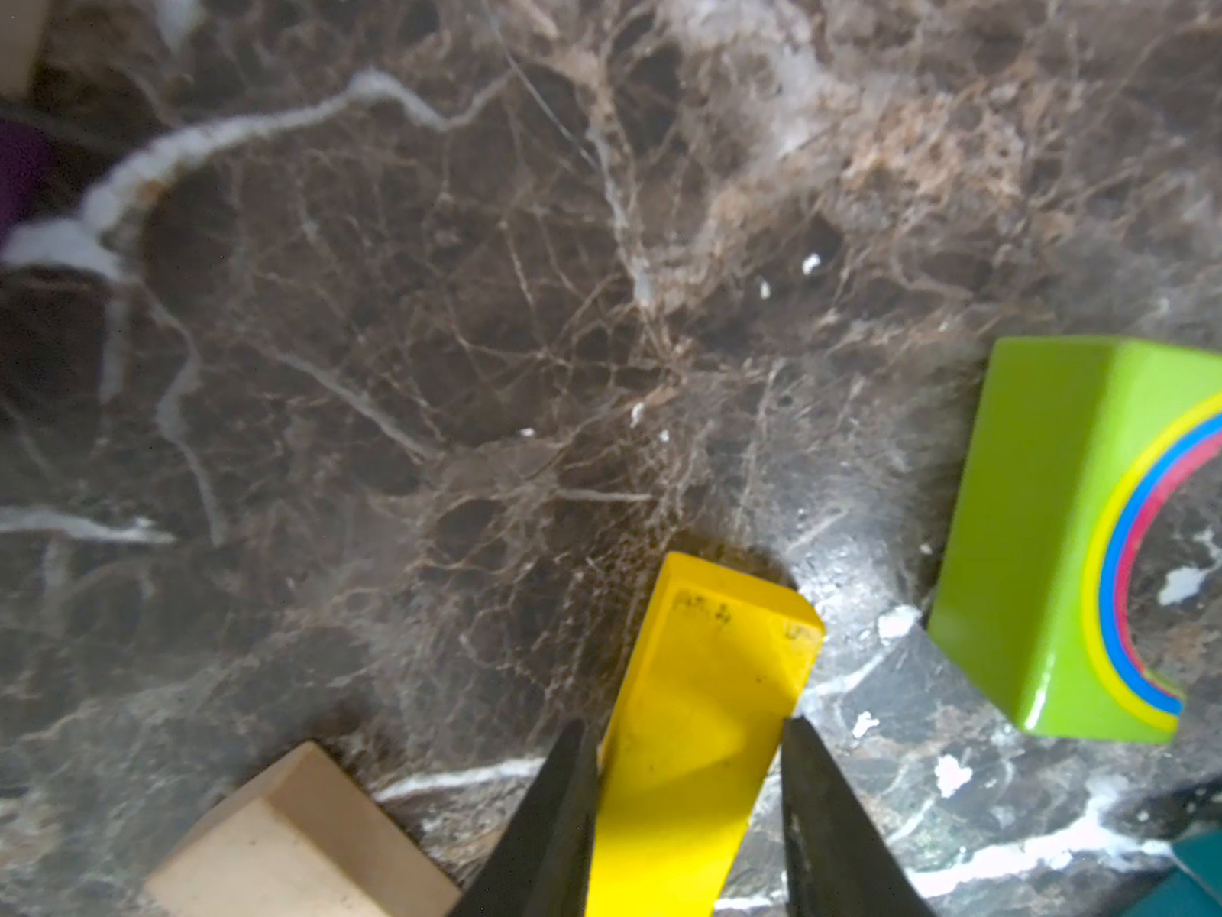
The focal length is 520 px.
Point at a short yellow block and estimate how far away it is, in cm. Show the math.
Location: (730, 638)
Edge pixels: (609, 726), (763, 778)
Span in the image = √((763 − 609)² + (778 − 726)²) = 163 px
Real span ≈ 3.0 cm
Distance from the camera = focal length × real span / span in the image = 520 × 3.0 / 163 = 9.6 cm
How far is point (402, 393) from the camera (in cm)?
9.1
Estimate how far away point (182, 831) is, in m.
0.105
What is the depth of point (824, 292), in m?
0.093
